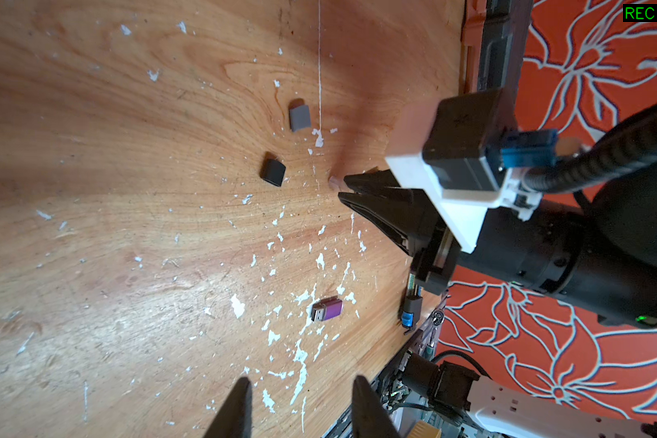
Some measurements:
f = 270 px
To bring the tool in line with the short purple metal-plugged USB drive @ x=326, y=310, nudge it right.
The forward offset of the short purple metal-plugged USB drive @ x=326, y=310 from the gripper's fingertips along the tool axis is 16 cm.
